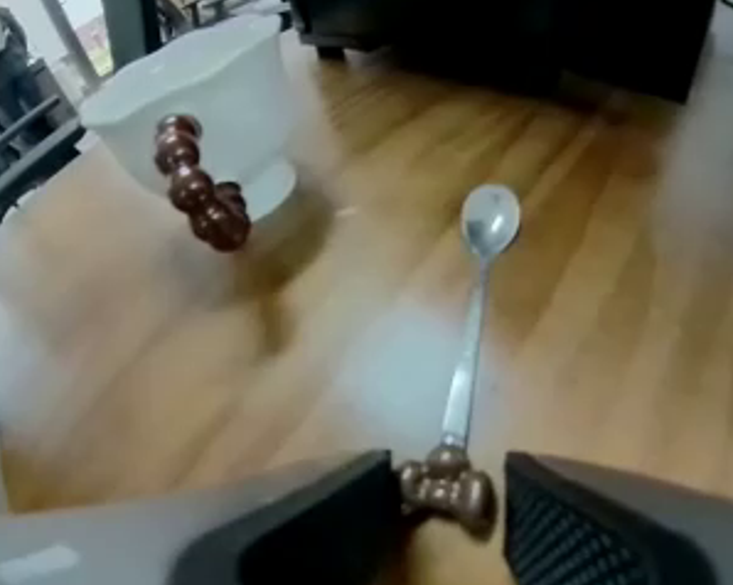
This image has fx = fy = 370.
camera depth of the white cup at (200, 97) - 5.2 inches
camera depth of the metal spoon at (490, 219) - 5.9 inches
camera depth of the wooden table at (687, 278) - 4.6 inches
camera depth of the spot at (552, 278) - 5.3 inches
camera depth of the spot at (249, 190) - 7.3 inches
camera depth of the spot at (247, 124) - 6.0 inches
